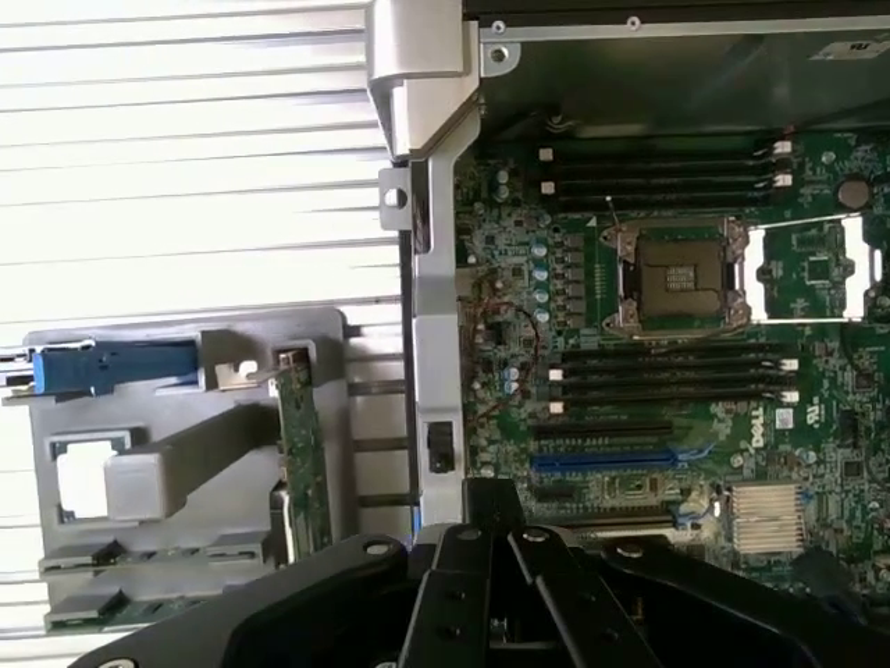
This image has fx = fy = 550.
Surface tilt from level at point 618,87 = 85 deg
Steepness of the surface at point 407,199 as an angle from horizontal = 3 deg
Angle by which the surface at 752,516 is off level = 4 deg
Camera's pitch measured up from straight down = 2 deg
